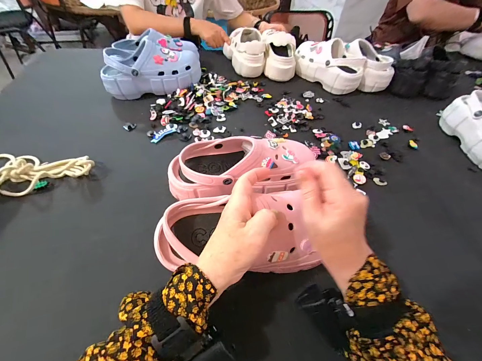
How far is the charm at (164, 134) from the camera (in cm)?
52.2
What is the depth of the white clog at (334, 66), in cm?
70.6
